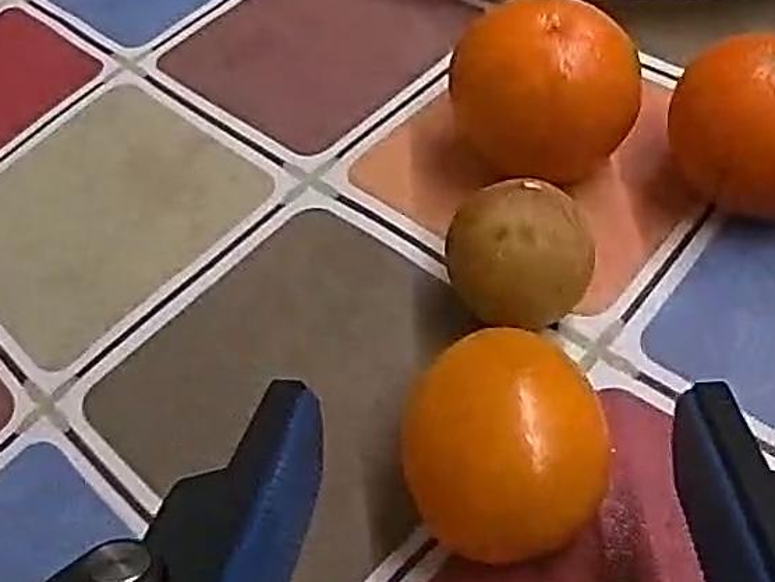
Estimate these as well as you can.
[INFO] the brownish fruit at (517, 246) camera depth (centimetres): 14.6
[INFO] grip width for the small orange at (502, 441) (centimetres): 3.1
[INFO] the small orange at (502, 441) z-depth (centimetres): 11.7
